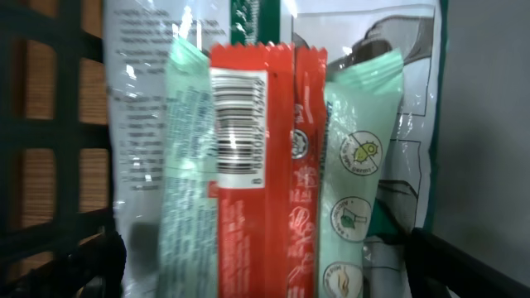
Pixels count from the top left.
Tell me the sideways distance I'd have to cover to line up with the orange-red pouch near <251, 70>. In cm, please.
left: 0.3 cm

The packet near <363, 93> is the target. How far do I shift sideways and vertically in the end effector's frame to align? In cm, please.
right: 3.0 cm; up: 5.2 cm

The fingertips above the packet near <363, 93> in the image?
no

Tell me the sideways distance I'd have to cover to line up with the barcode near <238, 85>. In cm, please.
left: 0.6 cm

